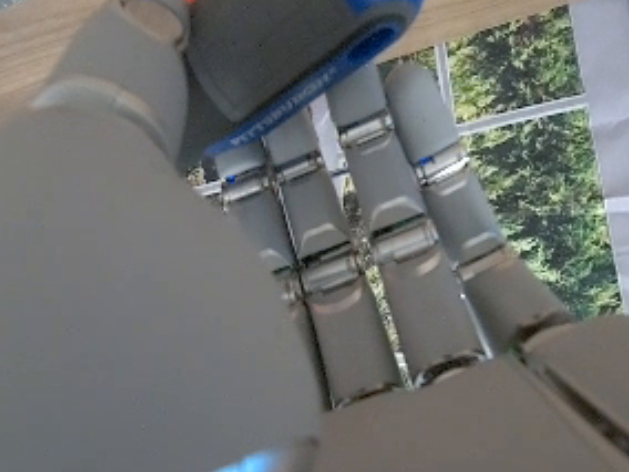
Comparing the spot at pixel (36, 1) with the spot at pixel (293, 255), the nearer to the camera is the spot at pixel (293, 255).
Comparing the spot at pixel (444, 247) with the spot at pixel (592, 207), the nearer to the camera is the spot at pixel (444, 247).
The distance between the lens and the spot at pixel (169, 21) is 10.3 centimetres.
